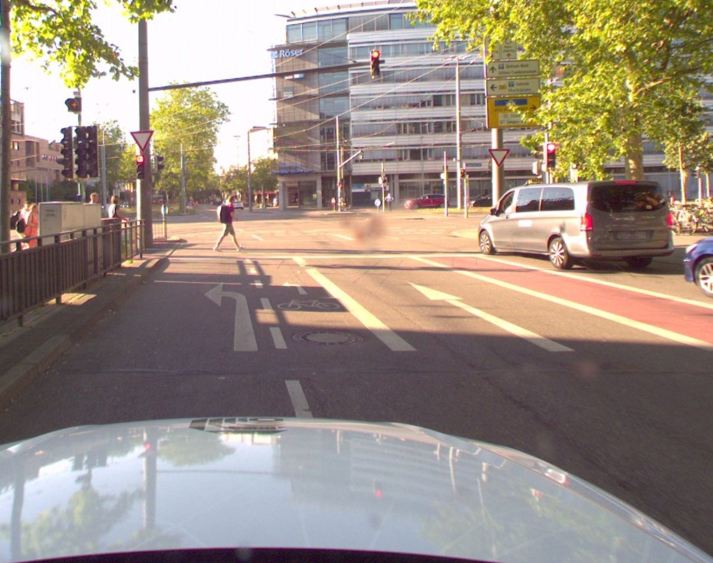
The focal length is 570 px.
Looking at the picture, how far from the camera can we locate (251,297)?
8.88 metres

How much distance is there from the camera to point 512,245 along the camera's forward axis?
15.6m

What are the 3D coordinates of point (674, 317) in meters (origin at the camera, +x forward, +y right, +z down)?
(8.37, 3.81, 0.37)

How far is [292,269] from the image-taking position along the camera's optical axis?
41.6ft

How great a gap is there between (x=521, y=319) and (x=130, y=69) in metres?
7.89

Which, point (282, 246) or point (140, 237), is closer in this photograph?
point (140, 237)

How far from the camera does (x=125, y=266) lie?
12.0 metres

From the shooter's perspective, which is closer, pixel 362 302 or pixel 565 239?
pixel 362 302

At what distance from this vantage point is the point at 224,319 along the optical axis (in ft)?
24.0

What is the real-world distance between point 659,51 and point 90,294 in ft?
68.7

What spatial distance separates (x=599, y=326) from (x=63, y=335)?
6178 millimetres

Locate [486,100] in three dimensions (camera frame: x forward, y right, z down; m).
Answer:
(22.96, 4.81, -6.89)

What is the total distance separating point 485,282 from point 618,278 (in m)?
2.53

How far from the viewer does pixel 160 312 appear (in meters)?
7.65

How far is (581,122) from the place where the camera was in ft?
74.6

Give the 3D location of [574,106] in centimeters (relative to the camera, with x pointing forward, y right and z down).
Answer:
(2051, 695, -579)

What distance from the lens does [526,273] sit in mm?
12640

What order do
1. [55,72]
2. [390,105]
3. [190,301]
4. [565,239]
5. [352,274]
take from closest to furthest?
[190,301] < [55,72] < [352,274] < [565,239] < [390,105]

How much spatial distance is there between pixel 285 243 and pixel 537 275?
9.92 metres

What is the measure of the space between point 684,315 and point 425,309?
312 cm

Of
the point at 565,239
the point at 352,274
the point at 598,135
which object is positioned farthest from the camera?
the point at 598,135

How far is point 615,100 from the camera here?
2345 cm

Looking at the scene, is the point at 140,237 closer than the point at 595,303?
No
